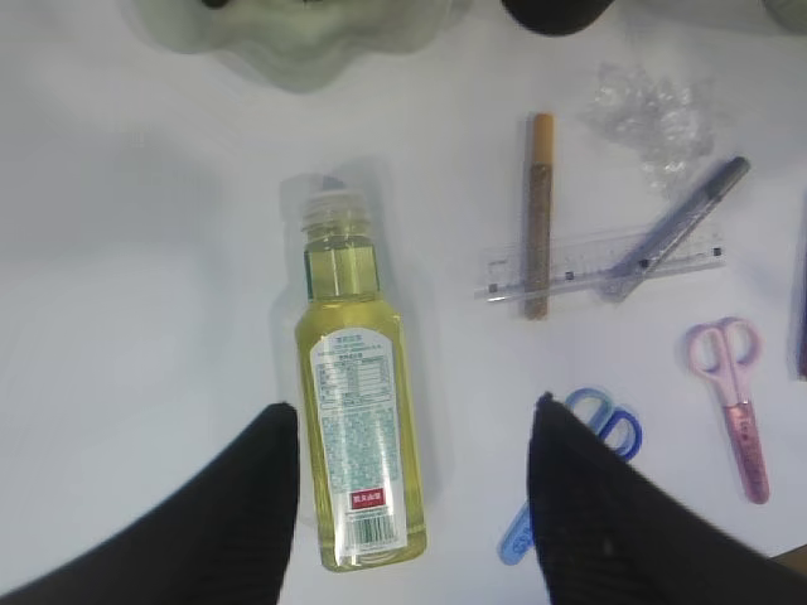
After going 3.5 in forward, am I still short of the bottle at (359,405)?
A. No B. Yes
B

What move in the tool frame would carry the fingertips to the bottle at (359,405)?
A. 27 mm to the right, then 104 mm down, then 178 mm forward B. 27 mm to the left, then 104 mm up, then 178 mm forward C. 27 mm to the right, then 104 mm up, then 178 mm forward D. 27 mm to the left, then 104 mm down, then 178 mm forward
D

